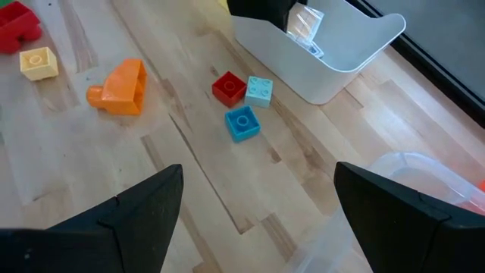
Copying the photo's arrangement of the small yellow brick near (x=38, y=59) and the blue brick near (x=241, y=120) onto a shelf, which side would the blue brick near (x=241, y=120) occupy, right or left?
right
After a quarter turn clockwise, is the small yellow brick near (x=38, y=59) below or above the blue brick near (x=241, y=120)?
above
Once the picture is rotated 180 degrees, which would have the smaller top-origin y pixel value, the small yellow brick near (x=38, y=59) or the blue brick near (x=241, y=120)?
the blue brick
